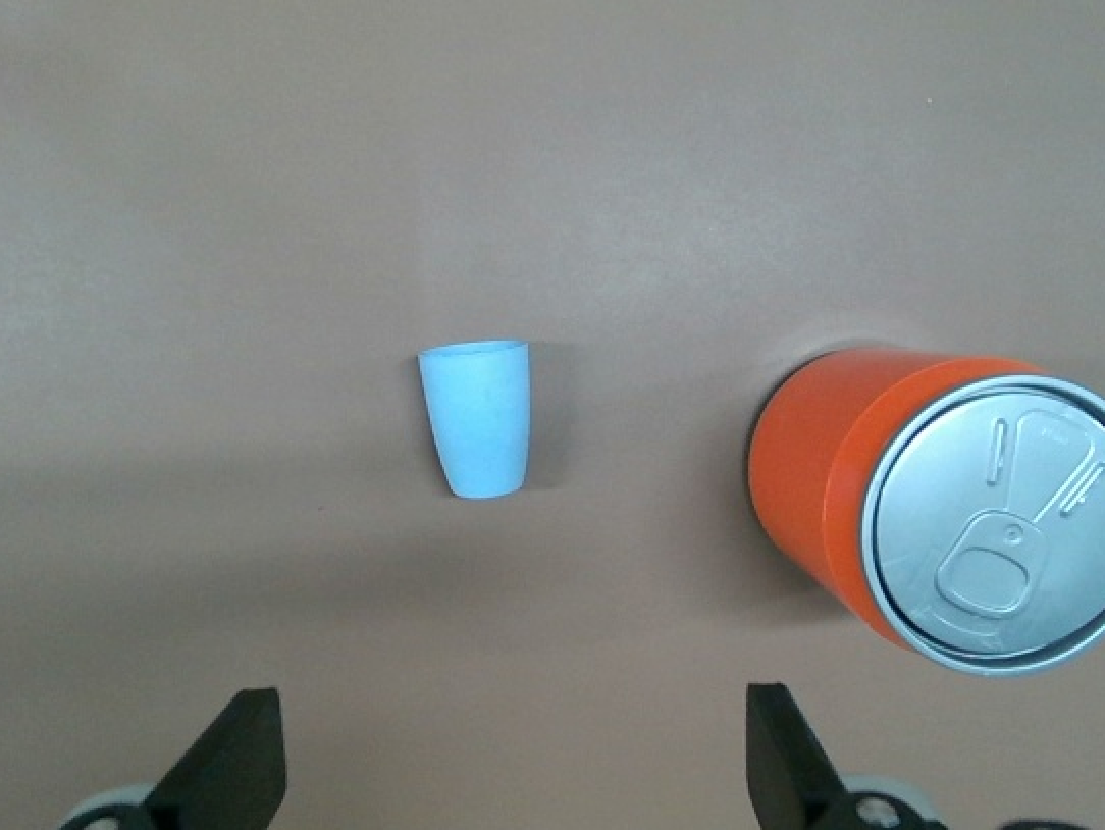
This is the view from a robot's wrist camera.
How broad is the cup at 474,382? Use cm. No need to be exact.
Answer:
Best guess: 7cm.
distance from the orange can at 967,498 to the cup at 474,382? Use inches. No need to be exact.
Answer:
Looks like 12in.
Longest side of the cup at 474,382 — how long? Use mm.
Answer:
I'd say 112mm.
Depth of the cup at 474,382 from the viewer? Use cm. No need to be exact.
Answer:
Its depth is about 54cm.
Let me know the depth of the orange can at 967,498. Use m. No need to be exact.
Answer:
Maybe 0.42m.
